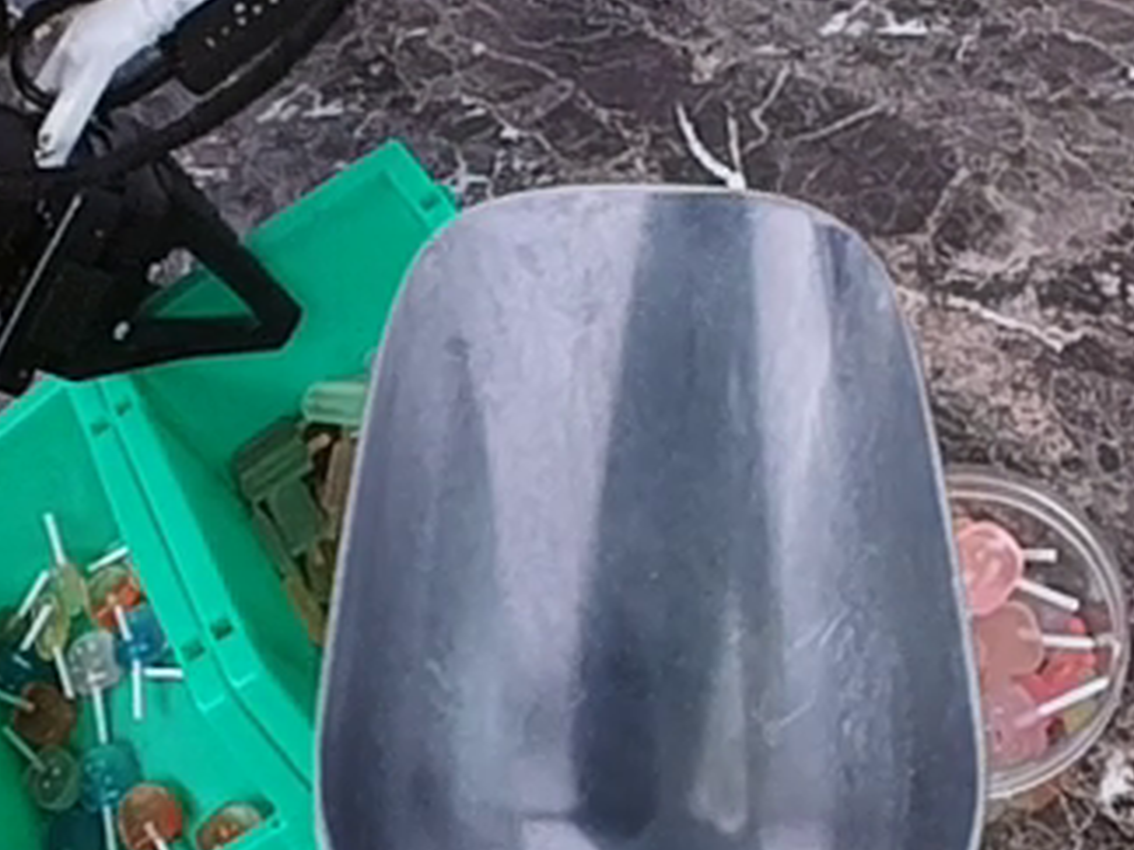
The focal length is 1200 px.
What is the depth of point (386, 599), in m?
0.108
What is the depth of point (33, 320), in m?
0.282
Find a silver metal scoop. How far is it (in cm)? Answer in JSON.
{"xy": [652, 746], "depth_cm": 11.8}
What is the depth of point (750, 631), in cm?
12.2
